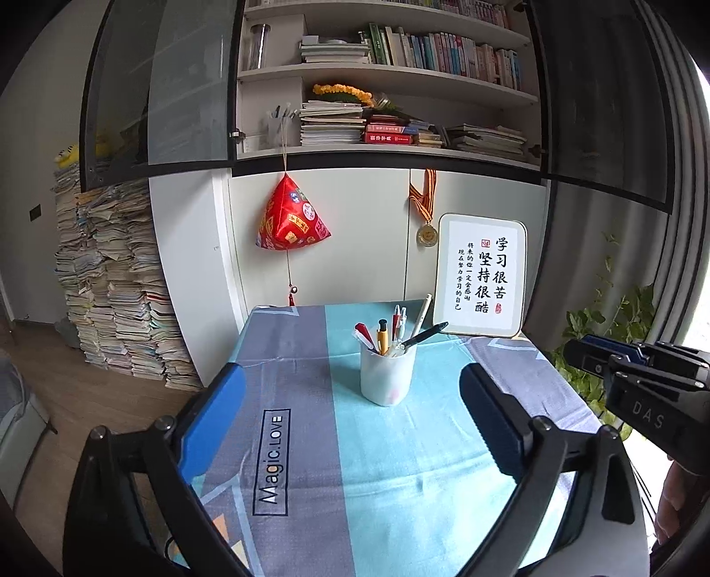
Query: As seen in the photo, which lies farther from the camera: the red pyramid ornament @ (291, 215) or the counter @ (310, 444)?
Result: The more distant is the red pyramid ornament.
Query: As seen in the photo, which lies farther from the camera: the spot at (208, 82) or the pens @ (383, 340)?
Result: The more distant is the spot at (208, 82).
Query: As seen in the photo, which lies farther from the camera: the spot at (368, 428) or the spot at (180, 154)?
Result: The more distant is the spot at (180, 154).
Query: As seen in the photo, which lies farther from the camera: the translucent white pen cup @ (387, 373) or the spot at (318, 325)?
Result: The more distant is the spot at (318, 325).
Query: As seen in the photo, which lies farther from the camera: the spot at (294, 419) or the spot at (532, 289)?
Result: The more distant is the spot at (532, 289).
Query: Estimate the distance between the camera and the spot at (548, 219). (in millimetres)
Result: Estimated at 807 mm.
